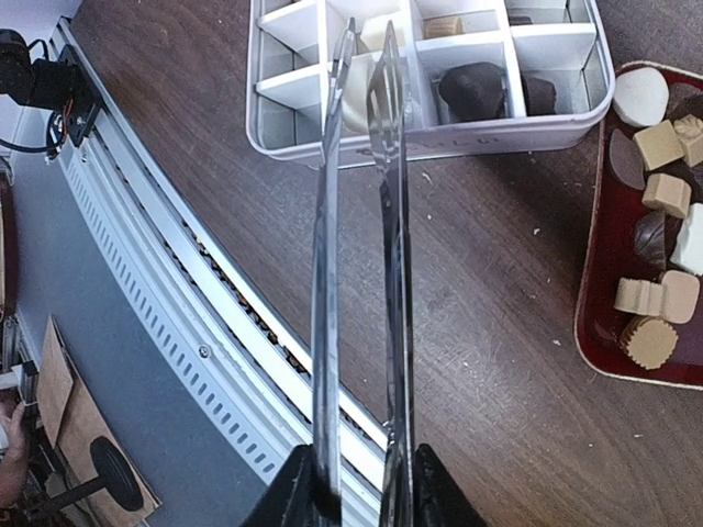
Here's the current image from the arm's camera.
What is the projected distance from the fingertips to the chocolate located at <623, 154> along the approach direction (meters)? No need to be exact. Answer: About 0.10 m.
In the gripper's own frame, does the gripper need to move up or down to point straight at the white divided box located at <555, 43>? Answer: Up.
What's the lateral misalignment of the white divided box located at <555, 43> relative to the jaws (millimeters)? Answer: 90 mm to the right.
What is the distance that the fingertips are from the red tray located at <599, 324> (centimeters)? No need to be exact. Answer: About 16 cm.
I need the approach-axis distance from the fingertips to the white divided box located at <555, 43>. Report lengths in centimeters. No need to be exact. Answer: About 10 cm.
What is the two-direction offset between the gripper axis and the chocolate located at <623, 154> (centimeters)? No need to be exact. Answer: 13 cm to the right, 8 cm up.
